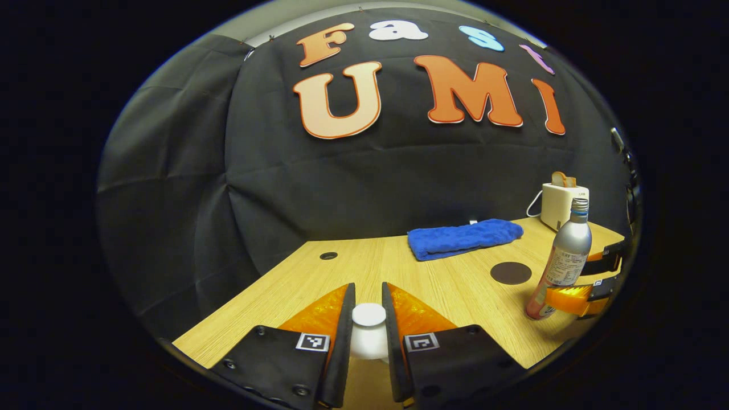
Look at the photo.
### Please tell me the depth of the surface at (464,98) as seen from the camera.
0.412m

### Tell me how far into the scene the surface at (493,126) sits, measured from the camera.
0.430m

### Which sits in front relative to the camera, the surface at (253,321) or the surface at (298,120)?
the surface at (253,321)

